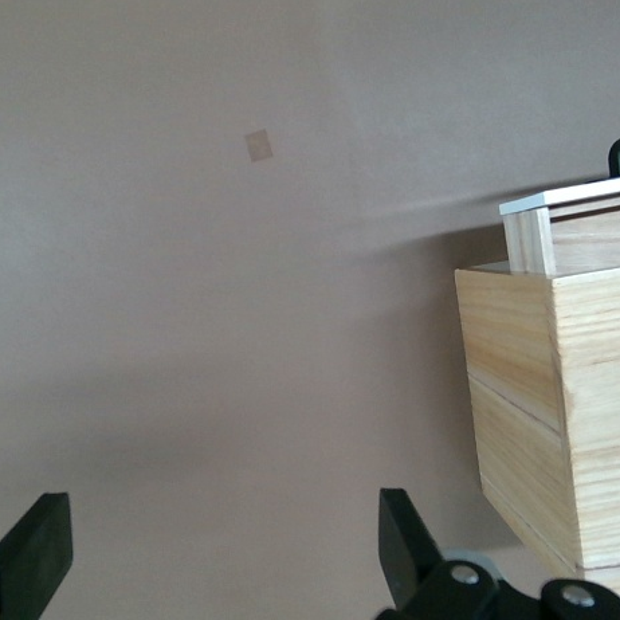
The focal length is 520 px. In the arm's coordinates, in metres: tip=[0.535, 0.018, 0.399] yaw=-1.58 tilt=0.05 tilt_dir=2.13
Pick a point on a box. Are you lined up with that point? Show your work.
Box: at (576, 357)
Going straight down, the gripper lands at: (267, 318)
Error right in the image ≈ 0.220 m
Error up in the image ≈ -0.002 m
Image right, in the arm's axes = (cos(yaw), sin(yaw)) = (cos(-1.58), sin(-1.58)) = (-0.009, -1.000)
Image up, in the arm's axes = (-sin(yaw), cos(yaw)) = (1.000, -0.009)
Move = error right × image right + error up × image up = 0.220 × (-0.009, -1.000) + (-0.002) × (1.000, -0.009) = (-0.004, -0.220) m
New position = tip + move = (0.535, 0.018) + (-0.004, -0.220) = (0.531, -0.202) m
Length of the move = √((-0.004)² + (-0.220)²) = 0.220 m
Lined up (within 0.02 m)? 0.220 ≥ 0.02, so no
